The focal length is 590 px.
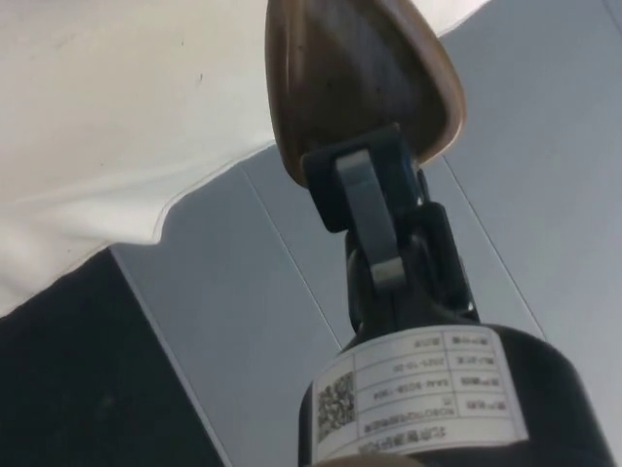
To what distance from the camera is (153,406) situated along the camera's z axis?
1616 millimetres

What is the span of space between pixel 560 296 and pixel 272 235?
662 mm

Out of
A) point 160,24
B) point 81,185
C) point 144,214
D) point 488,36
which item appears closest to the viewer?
point 160,24

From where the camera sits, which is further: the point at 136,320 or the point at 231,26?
the point at 136,320

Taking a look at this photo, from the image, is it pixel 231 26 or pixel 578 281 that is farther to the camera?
pixel 578 281

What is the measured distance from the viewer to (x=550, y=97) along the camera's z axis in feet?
3.961

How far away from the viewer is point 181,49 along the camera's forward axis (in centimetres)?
34.1

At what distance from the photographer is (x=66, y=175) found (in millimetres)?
435

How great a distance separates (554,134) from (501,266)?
300 millimetres

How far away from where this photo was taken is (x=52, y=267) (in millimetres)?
680

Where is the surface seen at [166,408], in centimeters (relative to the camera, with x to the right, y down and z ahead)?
(-39.3, 47.4, 161.3)

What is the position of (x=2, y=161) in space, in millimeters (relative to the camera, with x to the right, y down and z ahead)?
(-184, -43, 357)

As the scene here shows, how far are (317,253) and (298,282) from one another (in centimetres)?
8.8

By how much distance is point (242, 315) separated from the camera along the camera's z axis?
1503 millimetres

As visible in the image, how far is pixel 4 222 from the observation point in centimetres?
45.9

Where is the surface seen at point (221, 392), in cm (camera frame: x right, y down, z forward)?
(-23.8, 42.4, 157.9)

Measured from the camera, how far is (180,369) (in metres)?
1.582

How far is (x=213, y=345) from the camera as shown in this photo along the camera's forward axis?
1545mm

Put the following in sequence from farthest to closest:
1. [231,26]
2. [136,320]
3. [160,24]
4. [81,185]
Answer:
1. [136,320]
2. [81,185]
3. [231,26]
4. [160,24]

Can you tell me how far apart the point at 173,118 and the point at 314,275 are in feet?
3.349

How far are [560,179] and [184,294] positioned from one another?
928 millimetres

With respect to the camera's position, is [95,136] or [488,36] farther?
[488,36]

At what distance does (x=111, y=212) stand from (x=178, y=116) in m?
0.192
